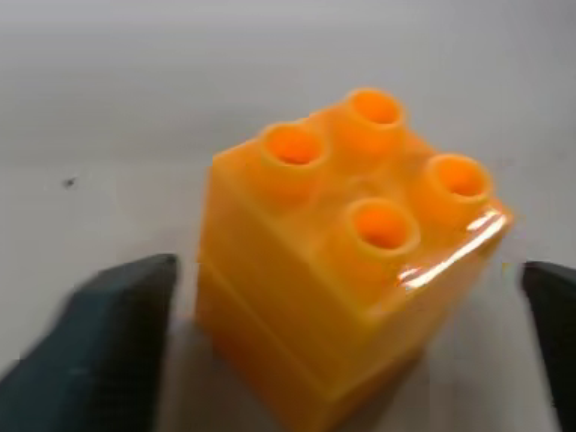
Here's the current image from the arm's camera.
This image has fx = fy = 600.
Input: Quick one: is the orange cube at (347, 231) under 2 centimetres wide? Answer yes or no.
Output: no
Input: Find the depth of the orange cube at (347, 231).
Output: 7 centimetres
